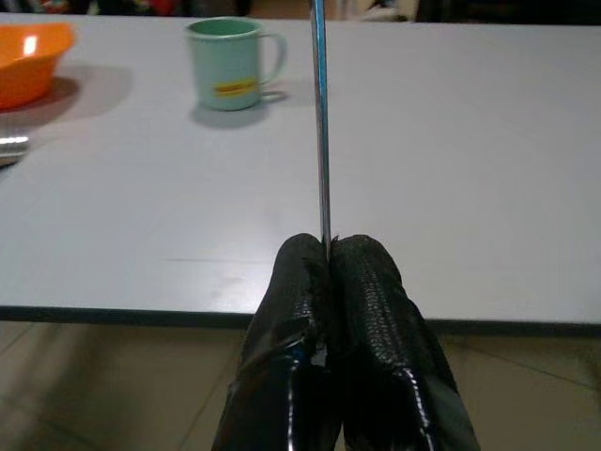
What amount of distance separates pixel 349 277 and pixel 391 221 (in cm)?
21.6

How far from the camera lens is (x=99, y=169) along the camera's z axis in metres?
0.335

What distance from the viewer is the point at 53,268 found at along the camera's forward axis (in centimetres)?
24.6

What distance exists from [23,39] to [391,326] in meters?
0.601

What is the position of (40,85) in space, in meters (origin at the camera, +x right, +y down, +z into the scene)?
(-0.293, -0.156, 0.427)

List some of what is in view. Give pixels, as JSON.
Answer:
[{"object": "thin silver knife", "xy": [319, 121]}]

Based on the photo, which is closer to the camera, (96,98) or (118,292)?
(118,292)

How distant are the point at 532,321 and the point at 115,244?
0.886ft

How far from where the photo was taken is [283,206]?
0.972ft

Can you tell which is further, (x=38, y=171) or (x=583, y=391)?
(x=583, y=391)

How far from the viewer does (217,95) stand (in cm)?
40.7

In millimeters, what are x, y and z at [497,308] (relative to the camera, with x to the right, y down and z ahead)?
(117, 50, 226)

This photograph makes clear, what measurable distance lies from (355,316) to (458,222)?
0.245 meters

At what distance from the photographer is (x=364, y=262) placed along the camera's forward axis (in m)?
0.078

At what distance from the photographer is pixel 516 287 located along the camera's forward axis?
238 mm

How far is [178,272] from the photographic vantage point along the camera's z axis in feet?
0.801

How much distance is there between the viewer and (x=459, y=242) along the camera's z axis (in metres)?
0.268

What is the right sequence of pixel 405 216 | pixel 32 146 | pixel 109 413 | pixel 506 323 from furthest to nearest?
pixel 109 413 > pixel 32 146 > pixel 405 216 > pixel 506 323
